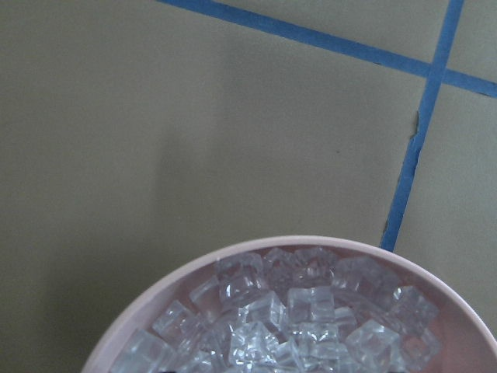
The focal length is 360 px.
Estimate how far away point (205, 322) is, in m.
0.204
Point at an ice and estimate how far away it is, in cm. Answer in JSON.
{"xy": [309, 305], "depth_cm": 19.4}
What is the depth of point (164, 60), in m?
0.238
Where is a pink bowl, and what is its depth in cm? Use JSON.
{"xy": [468, 342], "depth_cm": 16.6}
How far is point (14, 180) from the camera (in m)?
0.239
